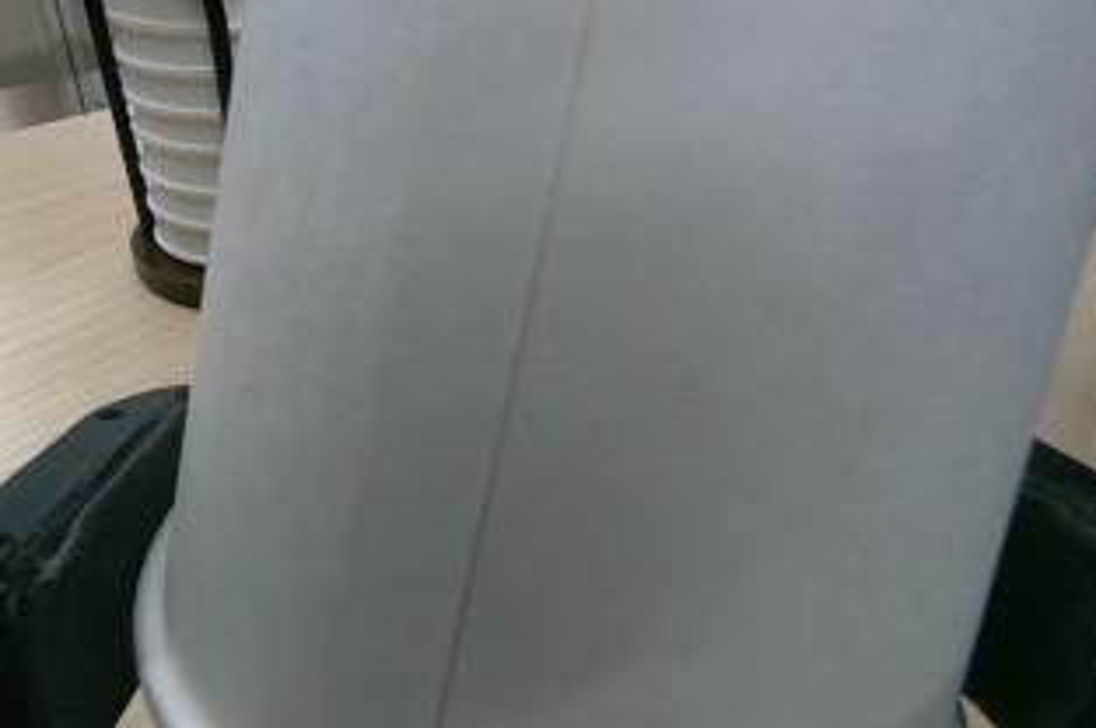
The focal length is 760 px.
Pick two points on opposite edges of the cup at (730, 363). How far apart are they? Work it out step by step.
True size ≈ 6.9 cm
Edge pixels: (201, 363), (1052, 363)
Size in pixels = 1052 − 201 = 851 px
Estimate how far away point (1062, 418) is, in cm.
26.4
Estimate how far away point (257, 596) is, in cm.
6.0
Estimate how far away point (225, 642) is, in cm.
6.3
